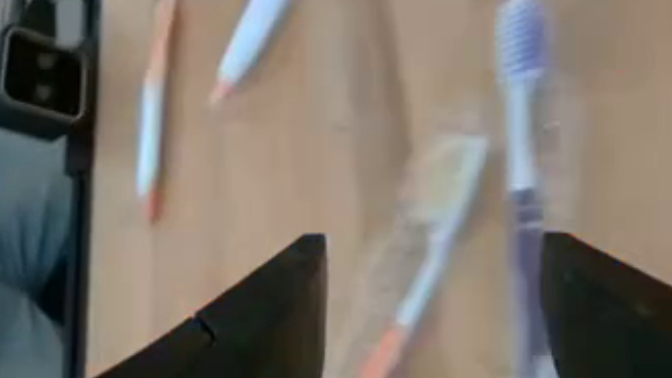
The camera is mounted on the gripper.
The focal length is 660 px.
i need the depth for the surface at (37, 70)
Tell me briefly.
Looks like 338 millimetres.
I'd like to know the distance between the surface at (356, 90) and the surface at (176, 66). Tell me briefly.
Straight line: 113 millimetres.
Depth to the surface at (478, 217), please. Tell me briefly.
It's about 214 millimetres away.
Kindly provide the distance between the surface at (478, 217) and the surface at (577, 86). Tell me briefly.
I'd say 52 millimetres.
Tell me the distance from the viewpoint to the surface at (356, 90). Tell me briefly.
It's 255 millimetres away.
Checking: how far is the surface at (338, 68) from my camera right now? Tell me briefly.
Its depth is about 263 millimetres.
